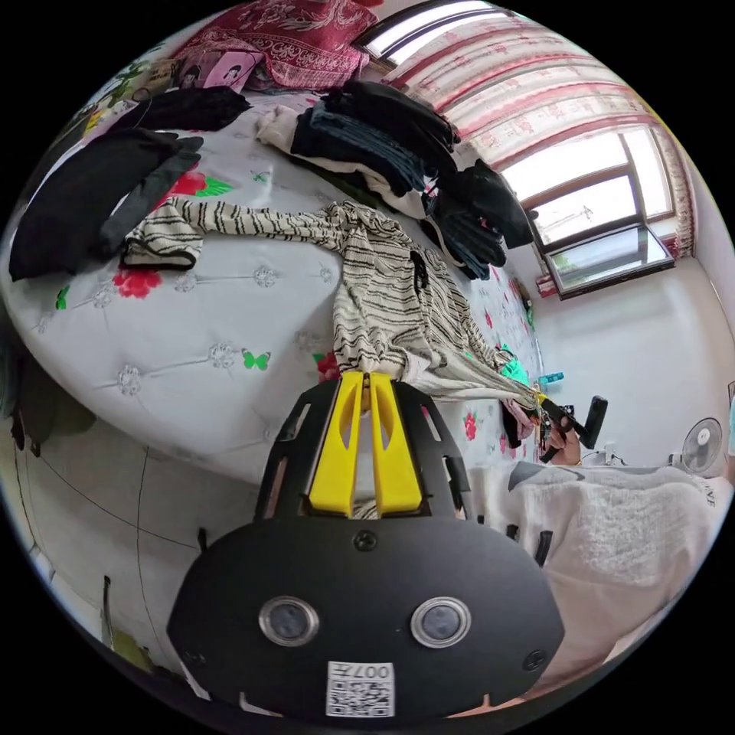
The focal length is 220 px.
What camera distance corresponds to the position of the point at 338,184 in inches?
17.36

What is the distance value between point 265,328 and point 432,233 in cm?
73.4

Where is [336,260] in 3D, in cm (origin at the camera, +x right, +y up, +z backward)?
(-6.4, 22.7, -39.5)

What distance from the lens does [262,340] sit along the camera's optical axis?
28.0 cm

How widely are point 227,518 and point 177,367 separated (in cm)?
20.9

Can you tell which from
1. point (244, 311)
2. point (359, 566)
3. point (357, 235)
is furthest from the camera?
point (357, 235)

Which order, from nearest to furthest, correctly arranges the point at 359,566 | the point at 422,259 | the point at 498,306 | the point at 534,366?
the point at 359,566 < the point at 422,259 < the point at 498,306 < the point at 534,366

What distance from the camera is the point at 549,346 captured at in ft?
5.755

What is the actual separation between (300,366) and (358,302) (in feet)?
0.542

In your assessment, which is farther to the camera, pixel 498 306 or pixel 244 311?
pixel 498 306

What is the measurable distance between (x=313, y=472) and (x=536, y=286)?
106.96 inches

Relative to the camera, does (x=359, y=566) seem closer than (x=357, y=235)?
Yes

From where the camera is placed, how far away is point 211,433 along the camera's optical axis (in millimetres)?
216

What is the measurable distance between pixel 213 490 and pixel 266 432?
113mm

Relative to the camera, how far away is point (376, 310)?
423 mm

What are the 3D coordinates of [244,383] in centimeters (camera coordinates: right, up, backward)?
(-16.0, -1.2, -25.2)

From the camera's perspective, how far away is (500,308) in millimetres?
1140

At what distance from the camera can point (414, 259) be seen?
531 mm

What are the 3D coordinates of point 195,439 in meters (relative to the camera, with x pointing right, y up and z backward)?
(-0.209, -0.078, -0.204)

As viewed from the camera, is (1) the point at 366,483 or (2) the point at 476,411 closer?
(1) the point at 366,483

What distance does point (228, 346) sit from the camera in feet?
0.812

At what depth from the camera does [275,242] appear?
31.5cm

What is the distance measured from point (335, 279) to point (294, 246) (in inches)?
3.97
